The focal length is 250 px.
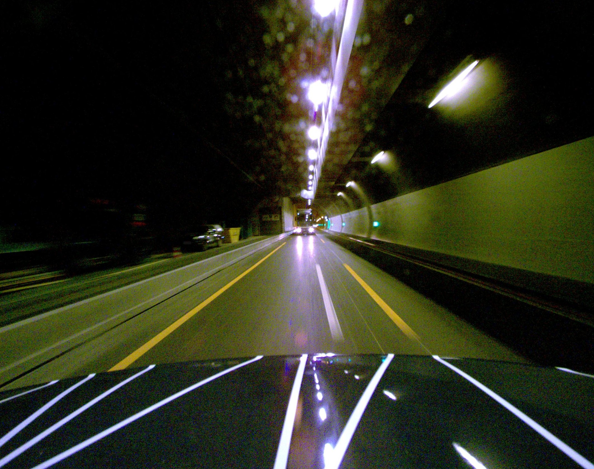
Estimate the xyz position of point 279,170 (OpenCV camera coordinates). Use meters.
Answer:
(-2.12, -7.44, 29.65)

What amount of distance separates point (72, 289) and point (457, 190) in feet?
43.7

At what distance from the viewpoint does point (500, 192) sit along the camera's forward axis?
7568 millimetres

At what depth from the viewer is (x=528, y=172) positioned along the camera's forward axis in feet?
20.9

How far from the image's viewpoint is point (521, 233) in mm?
6872

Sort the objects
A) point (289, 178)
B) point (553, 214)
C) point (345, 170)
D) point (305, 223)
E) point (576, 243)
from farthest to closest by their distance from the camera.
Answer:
point (305, 223), point (289, 178), point (345, 170), point (553, 214), point (576, 243)

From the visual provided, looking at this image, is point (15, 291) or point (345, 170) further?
point (345, 170)

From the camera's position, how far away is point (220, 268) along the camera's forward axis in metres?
9.06

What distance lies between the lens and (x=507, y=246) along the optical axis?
24.0ft

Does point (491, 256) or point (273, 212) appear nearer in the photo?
point (491, 256)

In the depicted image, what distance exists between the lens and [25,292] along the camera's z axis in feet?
23.7

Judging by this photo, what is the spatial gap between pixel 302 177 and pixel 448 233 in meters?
24.5

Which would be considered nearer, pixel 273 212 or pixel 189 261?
pixel 189 261

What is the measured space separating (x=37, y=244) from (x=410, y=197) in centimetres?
1562

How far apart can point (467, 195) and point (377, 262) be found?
4.15 m

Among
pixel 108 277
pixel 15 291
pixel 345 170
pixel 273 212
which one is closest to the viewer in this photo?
pixel 15 291

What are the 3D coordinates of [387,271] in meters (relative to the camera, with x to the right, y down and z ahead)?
(3.03, 1.24, 8.48)

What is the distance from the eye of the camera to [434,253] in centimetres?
1126

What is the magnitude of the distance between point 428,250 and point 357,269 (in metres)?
5.13

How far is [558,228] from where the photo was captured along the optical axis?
19.2 feet

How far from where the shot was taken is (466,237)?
9.30 metres

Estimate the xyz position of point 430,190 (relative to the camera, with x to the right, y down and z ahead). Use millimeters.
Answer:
(6185, -2027, 11552)

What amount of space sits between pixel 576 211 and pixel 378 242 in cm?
1362
